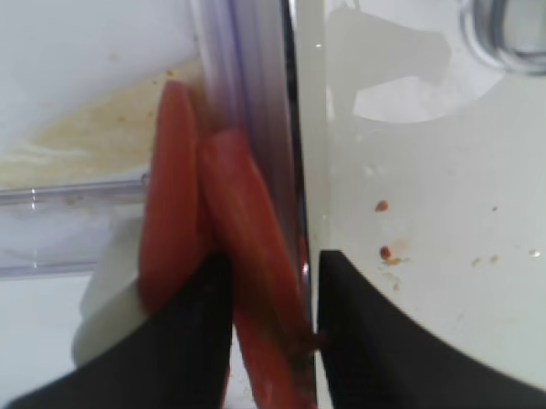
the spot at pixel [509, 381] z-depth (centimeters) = 6.2
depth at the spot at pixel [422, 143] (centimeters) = 13.0
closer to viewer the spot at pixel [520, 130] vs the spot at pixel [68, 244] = spot at pixel [520, 130]
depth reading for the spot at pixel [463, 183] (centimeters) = 13.8
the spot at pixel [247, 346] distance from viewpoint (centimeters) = 11.7
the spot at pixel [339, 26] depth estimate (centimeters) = 11.0
